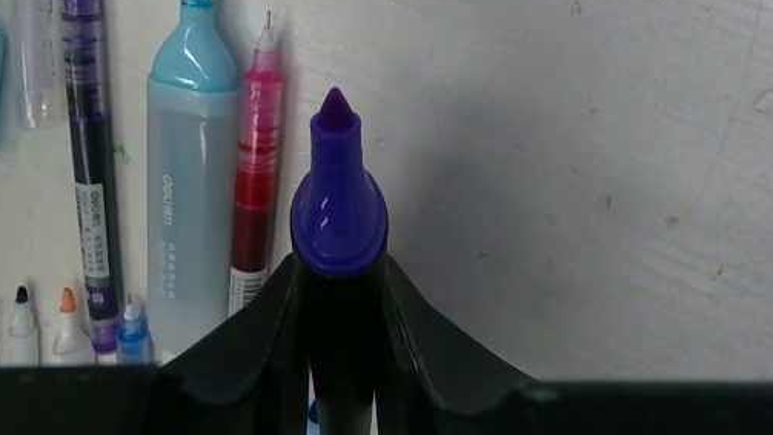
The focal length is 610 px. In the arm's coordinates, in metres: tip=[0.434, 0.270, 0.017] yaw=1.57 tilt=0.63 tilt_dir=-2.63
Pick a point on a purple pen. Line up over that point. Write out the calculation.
Purple pen: at (88, 139)
Where the gripper would land: (343, 232)
Gap right in the picture ≈ -0.069 m
Gap up in the picture ≈ 0.020 m
Picture right, in the arm's axes = (cos(yaw), sin(yaw)) = (cos(1.57), sin(1.57)) = (0.001, 1.000)
Picture up, in the arm's axes = (-sin(yaw), cos(yaw)) = (-1.000, 0.001)
Move = gap right * picture right + gap up * picture up = -0.069 * (0.001, 1.000) + 0.020 * (-1.000, 0.001) = (-0.020, -0.069) m
Target = tip + move = (0.434, 0.270) + (-0.020, -0.069) = (0.414, 0.201) m
Distance to move = sqrt((-0.020)^2 + (-0.069)^2) = 0.072 m
Lined up already (within 0.02 m)? 0.072 >= 0.02, so no
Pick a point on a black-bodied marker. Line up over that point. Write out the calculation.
Black-bodied marker: at (337, 220)
Where the gripper would land: (343, 232)
Gap right in the picture ≈ 0.016 m
Gap up in the picture ≈ 0.027 m
Picture right, in the arm's axes = (cos(yaw), sin(yaw)) = (cos(1.57), sin(1.57)) = (0.001, 1.000)
Picture up, in the arm's axes = (-sin(yaw), cos(yaw)) = (-1.000, 0.001)
Move = gap right * picture right + gap up * picture up = 0.016 * (0.001, 1.000) + 0.027 * (-1.000, 0.001) = (-0.027, 0.016) m
Target = tip + move = (0.434, 0.270) + (-0.027, 0.016) = (0.407, 0.286) m
Distance to move = sqrt((-0.027)^2 + 0.016^2) = 0.031 m
Lined up already (within 0.02 m)? 0.031 >= 0.02, so no
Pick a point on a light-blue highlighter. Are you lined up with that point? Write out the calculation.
Light-blue highlighter: at (192, 168)
Where the gripper would land: (343, 232)
Gap right in the picture ≈ -0.033 m
Gap up in the picture ≈ 0.017 m
Picture right, in the arm's axes = (cos(yaw), sin(yaw)) = (cos(1.57), sin(1.57)) = (0.001, 1.000)
Picture up, in the arm's axes = (-sin(yaw), cos(yaw)) = (-1.000, 0.001)
Move = gap right * picture right + gap up * picture up = -0.033 * (0.001, 1.000) + 0.017 * (-1.000, 0.001) = (-0.017, -0.033) m
Target = tip + move = (0.434, 0.270) + (-0.017, -0.033) = (0.417, 0.237) m
Distance to move = sqrt((-0.017)^2 + (-0.033)^2) = 0.037 m
Lined up (within 0.02 m)? 0.037 >= 0.02, so no
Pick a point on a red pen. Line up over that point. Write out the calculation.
Red pen: at (255, 143)
Where the gripper would land: (343, 232)
Gap right in the picture ≈ -0.019 m
Gap up in the picture ≈ 0.024 m
Picture right, in the arm's axes = (cos(yaw), sin(yaw)) = (cos(1.57), sin(1.57)) = (0.001, 1.000)
Picture up, in the arm's axes = (-sin(yaw), cos(yaw)) = (-1.000, 0.001)
Move = gap right * picture right + gap up * picture up = -0.019 * (0.001, 1.000) + 0.024 * (-1.000, 0.001) = (-0.024, -0.019) m
Target = tip + move = (0.434, 0.270) + (-0.024, -0.019) = (0.410, 0.251) m
Distance to move = sqrt((-0.024)^2 + (-0.019)^2) = 0.031 m
Lined up already (within 0.02 m)? 0.031 >= 0.02, so no
